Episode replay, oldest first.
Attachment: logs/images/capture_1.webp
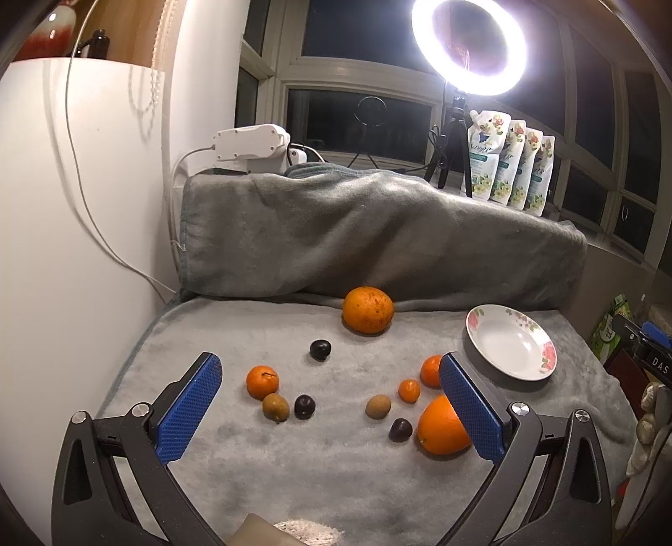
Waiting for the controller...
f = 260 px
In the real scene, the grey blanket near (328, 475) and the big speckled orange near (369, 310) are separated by 218 mm, point to point.
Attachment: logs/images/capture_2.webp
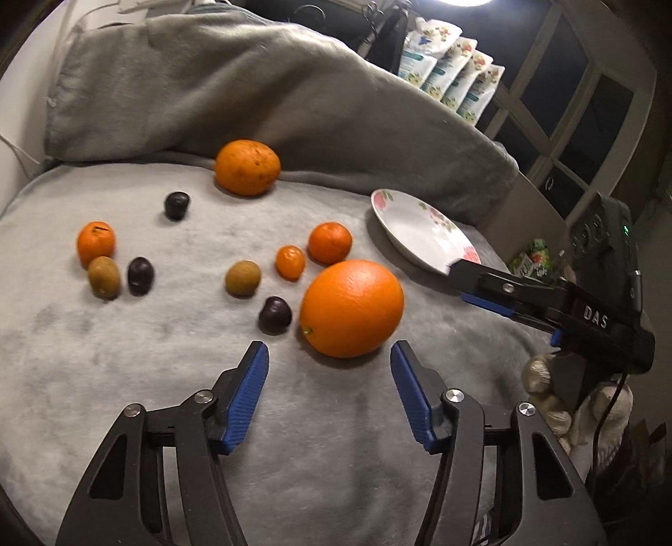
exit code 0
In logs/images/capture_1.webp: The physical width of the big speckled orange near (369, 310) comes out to 74 mm.
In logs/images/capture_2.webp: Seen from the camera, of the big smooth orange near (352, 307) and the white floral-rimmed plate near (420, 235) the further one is the white floral-rimmed plate.
